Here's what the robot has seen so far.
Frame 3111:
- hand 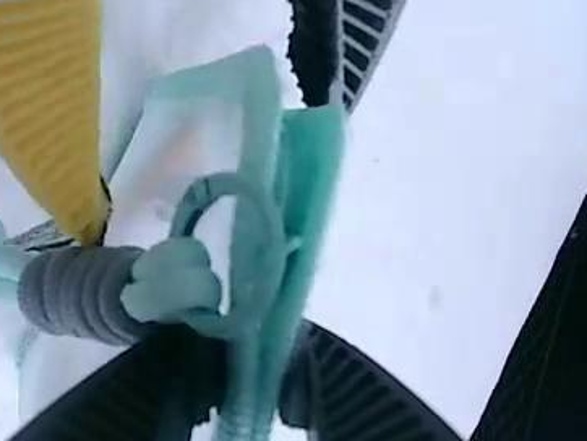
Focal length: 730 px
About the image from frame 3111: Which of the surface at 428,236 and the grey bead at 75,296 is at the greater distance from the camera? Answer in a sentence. The surface at 428,236 is more distant.
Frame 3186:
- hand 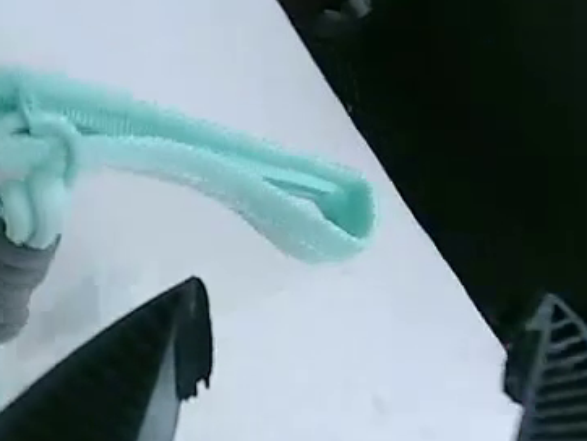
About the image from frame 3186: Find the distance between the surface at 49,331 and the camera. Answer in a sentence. It's 13.7 inches away.
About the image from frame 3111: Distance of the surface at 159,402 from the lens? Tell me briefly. 4.4 inches.
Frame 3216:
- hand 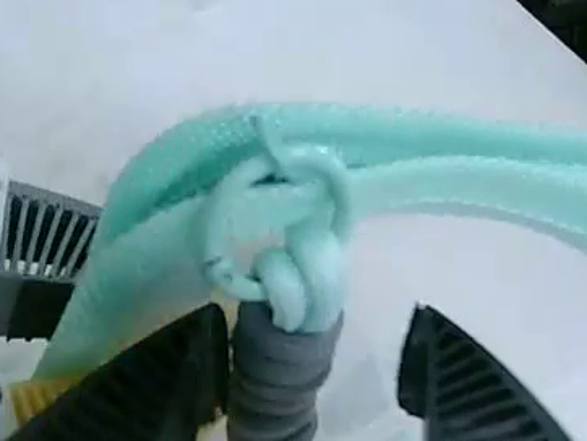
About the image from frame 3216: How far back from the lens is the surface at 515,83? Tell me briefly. 17.7 inches.
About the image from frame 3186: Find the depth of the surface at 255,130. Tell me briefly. 19.4 inches from the camera.
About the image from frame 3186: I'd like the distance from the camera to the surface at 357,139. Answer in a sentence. It's roughly 21.6 inches from the lens.
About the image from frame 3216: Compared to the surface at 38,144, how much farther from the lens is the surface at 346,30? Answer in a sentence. It's 3.6 inches deeper.
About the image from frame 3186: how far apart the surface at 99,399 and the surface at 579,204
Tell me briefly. Somewhere around 25.5 inches.
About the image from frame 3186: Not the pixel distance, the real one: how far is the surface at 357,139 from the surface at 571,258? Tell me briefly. Roughly 11.7 inches.
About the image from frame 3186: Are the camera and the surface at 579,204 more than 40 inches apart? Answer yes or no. No
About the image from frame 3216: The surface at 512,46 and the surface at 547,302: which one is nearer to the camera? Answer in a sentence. The closer one is the surface at 547,302.
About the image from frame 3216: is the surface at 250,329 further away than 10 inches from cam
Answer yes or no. No
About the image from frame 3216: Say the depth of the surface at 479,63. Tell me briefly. Somewhere near 17.8 inches.
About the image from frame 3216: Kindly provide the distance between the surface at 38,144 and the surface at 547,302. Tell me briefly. Looks like 10.3 inches.
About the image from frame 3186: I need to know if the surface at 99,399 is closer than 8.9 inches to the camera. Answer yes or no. Yes
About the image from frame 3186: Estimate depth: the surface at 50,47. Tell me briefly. Close to 17.1 inches.
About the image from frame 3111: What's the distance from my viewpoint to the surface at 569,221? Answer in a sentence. The surface at 569,221 sits about 18.9 inches away.
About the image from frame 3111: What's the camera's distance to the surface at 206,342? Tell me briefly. About 5.2 inches from the camera.
